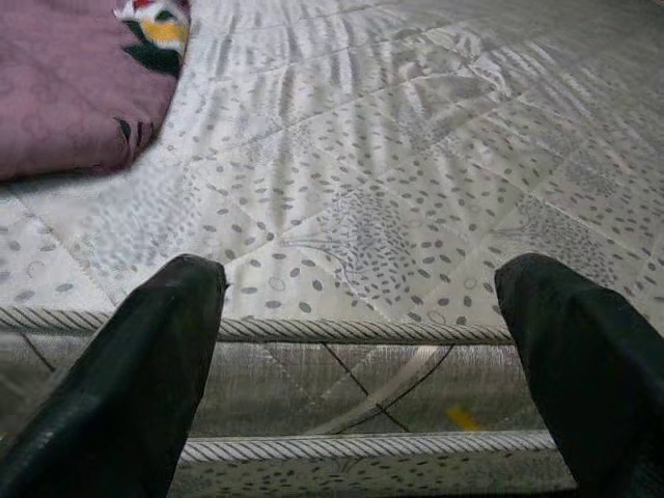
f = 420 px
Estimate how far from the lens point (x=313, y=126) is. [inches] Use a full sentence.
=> Point (x=313, y=126) is at a depth of 14.9in.
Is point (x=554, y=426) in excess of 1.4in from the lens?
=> yep
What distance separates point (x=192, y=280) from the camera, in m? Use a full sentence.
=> Point (x=192, y=280) is at a depth of 0.081m.
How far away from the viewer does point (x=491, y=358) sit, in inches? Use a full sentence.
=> The camera sees point (x=491, y=358) at a depth of 9.6in.
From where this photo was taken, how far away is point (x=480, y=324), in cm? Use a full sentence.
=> The camera is separated from point (x=480, y=324) by 25.4cm.
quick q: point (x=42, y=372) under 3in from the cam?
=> nope
